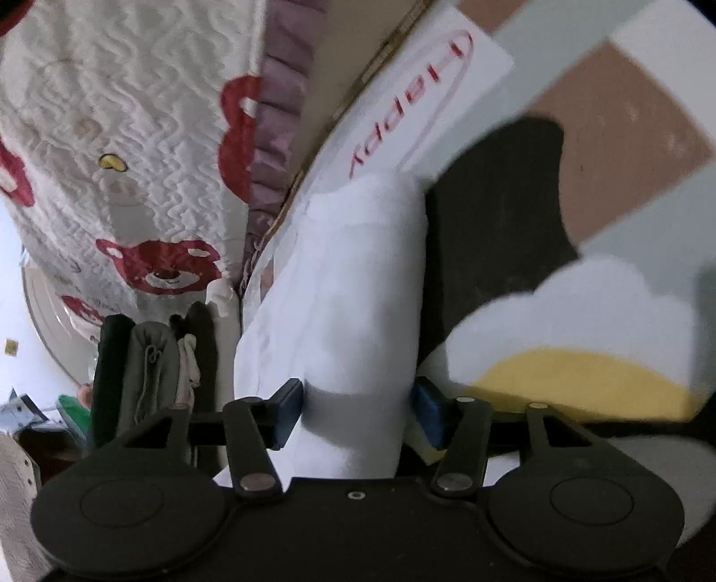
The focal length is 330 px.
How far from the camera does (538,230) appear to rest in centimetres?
11.5

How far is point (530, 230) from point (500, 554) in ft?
0.385

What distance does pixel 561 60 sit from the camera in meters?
0.100

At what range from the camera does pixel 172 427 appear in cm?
7.1

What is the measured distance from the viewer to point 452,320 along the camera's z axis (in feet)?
0.492

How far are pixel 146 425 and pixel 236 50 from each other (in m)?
0.303

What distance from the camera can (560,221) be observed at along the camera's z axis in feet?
0.349

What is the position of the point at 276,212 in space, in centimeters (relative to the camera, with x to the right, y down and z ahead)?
(-11.0, -13.1, 43.8)

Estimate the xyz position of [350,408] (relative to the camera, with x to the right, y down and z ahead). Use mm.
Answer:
(-2, 39, 122)

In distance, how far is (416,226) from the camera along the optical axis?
0.525 ft

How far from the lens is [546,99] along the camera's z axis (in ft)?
0.362

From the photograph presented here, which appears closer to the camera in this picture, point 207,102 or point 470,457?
point 470,457

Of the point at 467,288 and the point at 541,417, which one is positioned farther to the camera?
the point at 467,288

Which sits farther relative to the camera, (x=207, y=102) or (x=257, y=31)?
(x=207, y=102)

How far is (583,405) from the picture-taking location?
8.9 cm

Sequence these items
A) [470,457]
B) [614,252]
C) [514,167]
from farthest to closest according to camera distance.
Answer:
[514,167]
[614,252]
[470,457]

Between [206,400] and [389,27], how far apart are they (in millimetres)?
571

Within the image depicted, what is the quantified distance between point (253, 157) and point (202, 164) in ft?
0.221

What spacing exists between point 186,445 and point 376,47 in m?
0.316

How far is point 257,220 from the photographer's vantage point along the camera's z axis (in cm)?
45.4

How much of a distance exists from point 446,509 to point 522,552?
0.016m

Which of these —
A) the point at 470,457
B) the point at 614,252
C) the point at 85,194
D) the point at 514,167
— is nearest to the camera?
the point at 470,457

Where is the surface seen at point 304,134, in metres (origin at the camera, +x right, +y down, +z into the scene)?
(-0.055, -0.186, 0.321)
